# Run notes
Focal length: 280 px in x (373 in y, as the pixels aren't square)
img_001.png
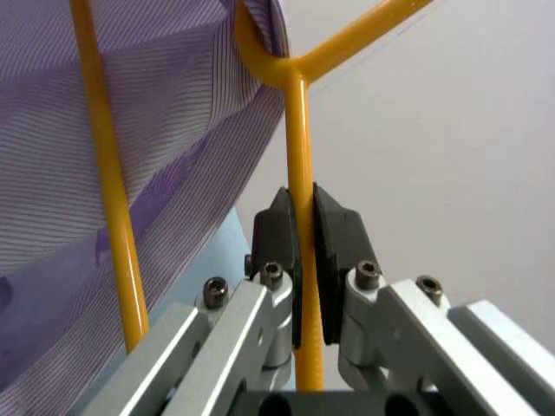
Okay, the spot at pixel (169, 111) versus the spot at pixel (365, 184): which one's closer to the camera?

the spot at pixel (169, 111)

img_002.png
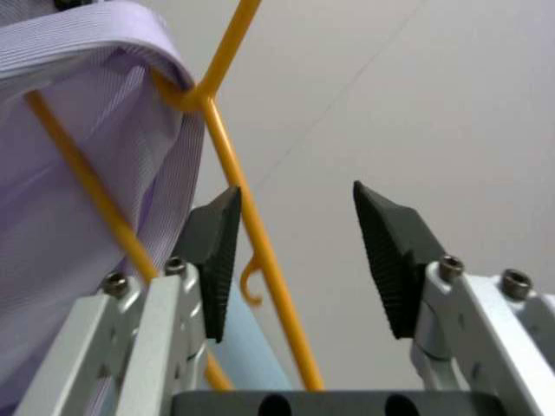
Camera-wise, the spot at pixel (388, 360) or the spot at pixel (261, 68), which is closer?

the spot at pixel (388, 360)

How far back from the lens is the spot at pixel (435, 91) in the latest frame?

646 mm

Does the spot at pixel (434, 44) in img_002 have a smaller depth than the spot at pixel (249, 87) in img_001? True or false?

false

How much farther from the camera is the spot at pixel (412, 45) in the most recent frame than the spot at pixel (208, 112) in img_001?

521 mm

